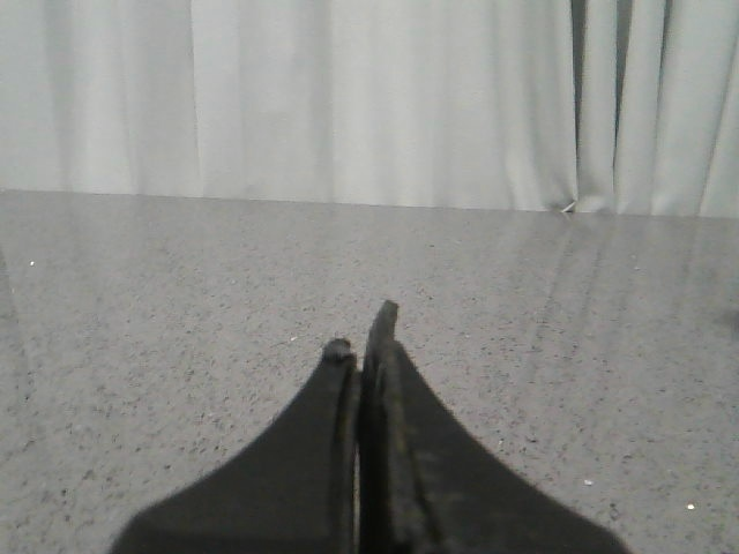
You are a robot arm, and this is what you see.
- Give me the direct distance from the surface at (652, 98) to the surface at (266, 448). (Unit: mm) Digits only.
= 824
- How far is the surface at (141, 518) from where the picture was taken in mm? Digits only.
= 57
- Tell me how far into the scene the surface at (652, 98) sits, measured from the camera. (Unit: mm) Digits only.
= 763
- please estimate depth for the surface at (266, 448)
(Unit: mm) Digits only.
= 76
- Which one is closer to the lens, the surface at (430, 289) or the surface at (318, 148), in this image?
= surface at (430, 289)
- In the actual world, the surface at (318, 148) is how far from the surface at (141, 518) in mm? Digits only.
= 740
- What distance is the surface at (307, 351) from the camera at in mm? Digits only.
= 384
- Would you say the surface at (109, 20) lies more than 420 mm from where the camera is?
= Yes
